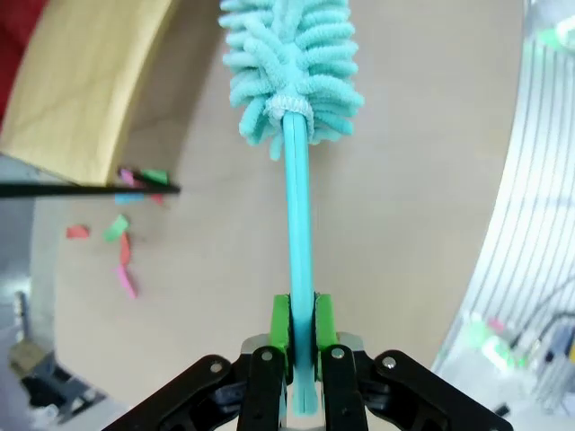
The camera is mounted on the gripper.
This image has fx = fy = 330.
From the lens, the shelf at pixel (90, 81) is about 10 in away.
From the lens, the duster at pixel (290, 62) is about 5 in away.
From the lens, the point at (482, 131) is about 14 in away.
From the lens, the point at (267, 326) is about 16 in away.
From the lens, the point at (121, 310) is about 17 in away.
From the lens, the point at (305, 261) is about 5 in away.
